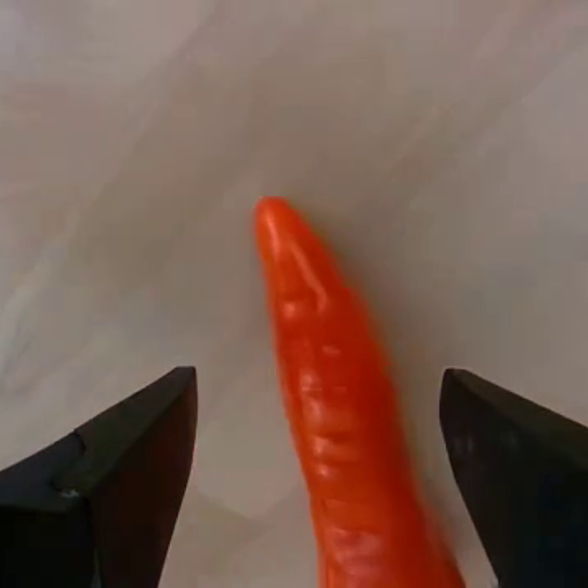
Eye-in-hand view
Sideways and up-down adjustment to point the claw at the orange-red pointed vegetable near (x=383, y=547)? Right 0.020 meters, down 0.040 meters
